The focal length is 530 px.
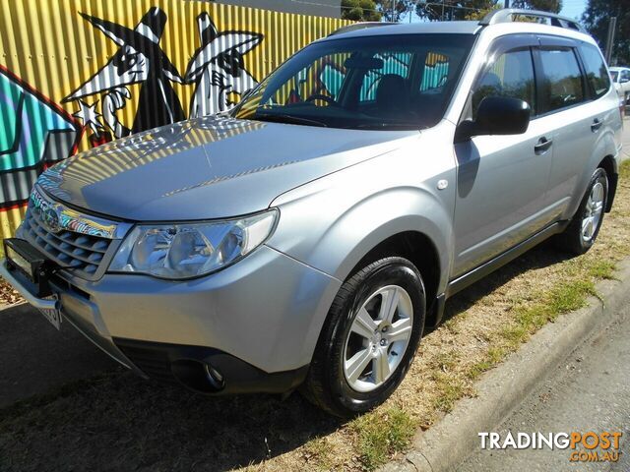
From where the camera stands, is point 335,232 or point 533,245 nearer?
point 335,232

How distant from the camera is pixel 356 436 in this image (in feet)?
7.84

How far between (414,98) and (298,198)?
129cm

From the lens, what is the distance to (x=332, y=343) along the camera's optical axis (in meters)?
2.14

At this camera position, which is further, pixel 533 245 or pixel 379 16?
pixel 379 16

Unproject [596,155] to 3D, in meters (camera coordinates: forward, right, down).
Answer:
(4.19, 2.24, -0.64)

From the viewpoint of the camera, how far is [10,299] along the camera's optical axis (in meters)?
3.81

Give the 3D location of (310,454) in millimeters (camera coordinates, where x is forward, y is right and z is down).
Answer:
(2295, -19, 957)

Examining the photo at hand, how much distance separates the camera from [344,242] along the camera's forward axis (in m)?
2.07

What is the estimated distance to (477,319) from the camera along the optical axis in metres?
3.48

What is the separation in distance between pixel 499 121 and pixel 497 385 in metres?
1.36

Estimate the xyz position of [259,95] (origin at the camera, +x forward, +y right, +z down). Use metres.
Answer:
(3.63, -0.38, -0.97)

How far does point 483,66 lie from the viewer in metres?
2.97

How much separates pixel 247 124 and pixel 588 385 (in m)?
2.44

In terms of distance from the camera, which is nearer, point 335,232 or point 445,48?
point 335,232

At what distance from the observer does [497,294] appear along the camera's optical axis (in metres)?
3.84

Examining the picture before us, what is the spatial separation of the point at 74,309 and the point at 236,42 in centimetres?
576

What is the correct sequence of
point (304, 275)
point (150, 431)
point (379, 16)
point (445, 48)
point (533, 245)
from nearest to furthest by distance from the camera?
point (304, 275) → point (150, 431) → point (445, 48) → point (533, 245) → point (379, 16)

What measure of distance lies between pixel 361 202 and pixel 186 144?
1.03 metres

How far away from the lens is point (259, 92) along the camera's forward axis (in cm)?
370

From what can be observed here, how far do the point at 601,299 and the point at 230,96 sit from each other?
17.5 ft

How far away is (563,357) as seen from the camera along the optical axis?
3.23 metres

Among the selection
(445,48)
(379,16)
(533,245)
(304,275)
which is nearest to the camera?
(304,275)
